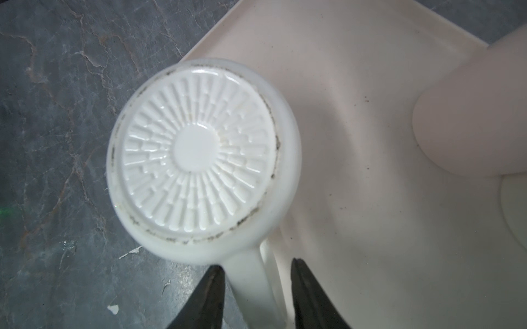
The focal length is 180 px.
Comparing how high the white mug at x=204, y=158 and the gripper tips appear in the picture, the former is higher.
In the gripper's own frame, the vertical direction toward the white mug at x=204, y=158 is up.
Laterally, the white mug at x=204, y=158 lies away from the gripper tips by 0.022 m to the left.
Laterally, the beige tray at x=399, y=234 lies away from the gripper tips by 0.113 m to the right.
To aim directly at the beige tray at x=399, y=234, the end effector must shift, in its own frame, down.
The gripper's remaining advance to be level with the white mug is 0.011 m.
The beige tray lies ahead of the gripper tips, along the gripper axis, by 0.042 m.
